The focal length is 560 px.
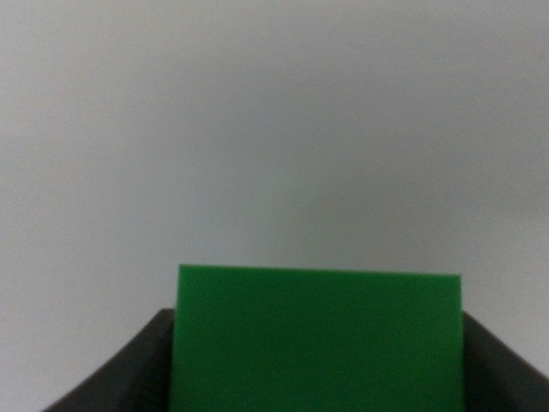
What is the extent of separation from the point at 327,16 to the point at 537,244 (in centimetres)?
11.1

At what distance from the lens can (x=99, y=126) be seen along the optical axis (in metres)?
0.192

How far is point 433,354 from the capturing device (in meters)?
0.097

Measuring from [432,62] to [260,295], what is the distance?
14.4 centimetres

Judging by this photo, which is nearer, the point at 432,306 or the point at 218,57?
the point at 432,306

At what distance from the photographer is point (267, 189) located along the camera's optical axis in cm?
19.2

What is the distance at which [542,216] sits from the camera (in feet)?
0.648

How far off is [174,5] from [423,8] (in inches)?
3.69

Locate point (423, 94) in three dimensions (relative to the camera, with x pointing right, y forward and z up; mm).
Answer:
(55, 205, 41)

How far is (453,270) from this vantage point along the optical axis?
19.1 cm

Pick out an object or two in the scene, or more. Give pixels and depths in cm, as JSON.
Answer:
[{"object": "green cube", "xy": [320, 343], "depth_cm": 9.5}]

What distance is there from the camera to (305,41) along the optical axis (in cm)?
20.6

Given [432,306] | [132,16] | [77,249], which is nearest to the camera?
[432,306]

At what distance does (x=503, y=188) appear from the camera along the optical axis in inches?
7.83

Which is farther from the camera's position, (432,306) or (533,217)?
(533,217)

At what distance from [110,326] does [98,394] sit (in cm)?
10.0

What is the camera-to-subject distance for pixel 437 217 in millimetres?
195

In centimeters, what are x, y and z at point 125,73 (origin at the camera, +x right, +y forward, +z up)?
(-5.3, 19.8, 4.7)
